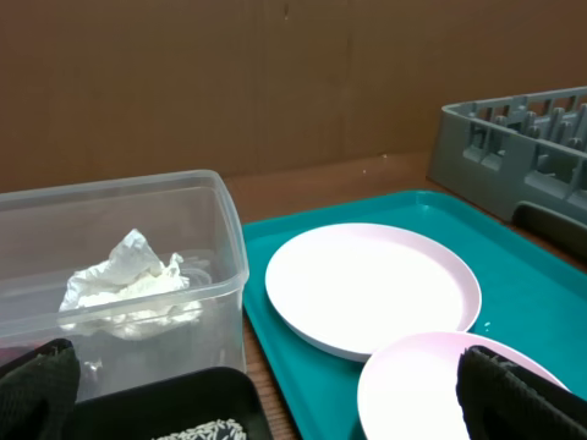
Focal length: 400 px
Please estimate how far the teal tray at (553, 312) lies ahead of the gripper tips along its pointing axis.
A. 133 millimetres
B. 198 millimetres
B. 198 millimetres

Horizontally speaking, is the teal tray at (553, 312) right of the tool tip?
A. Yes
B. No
A. Yes

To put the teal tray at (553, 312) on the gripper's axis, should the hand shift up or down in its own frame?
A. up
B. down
B. down

